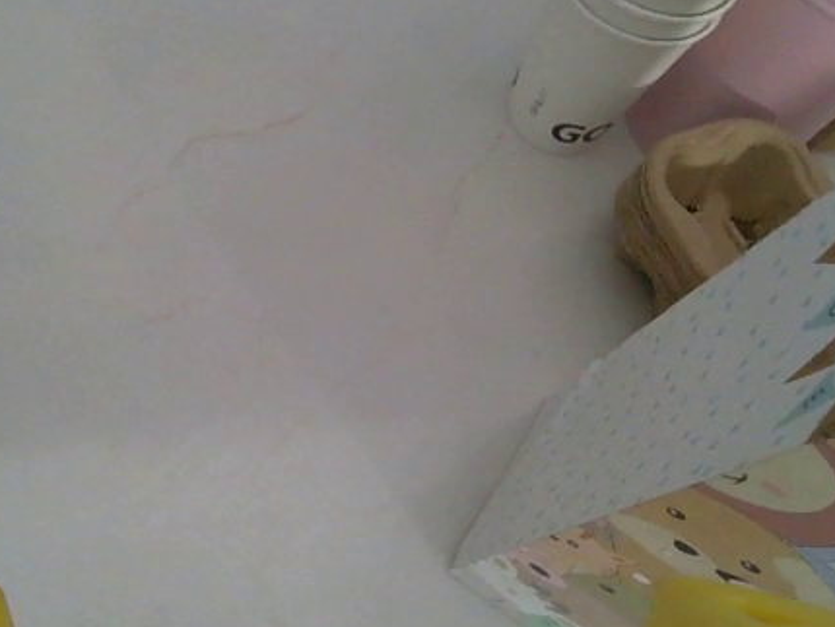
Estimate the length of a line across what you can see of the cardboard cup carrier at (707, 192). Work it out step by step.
Physical size ≈ 11.1 cm
Endpoints: (623, 257), (787, 132)
Size in pixels = √((787 − 623)² + (257 − 132)²) = 206 px
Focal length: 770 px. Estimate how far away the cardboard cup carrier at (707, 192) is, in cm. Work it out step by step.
Distance = focal length × physical size / size in pixels = 770 × 11.1 / 206 = 41.5 cm
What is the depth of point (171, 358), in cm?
38.6
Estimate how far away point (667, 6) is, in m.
0.355
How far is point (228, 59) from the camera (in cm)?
46.6
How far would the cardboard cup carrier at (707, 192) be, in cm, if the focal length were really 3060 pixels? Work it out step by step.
Distance = focal length × physical size / size in pixels = 3060 × 11.1 / 206 = 164.9 cm
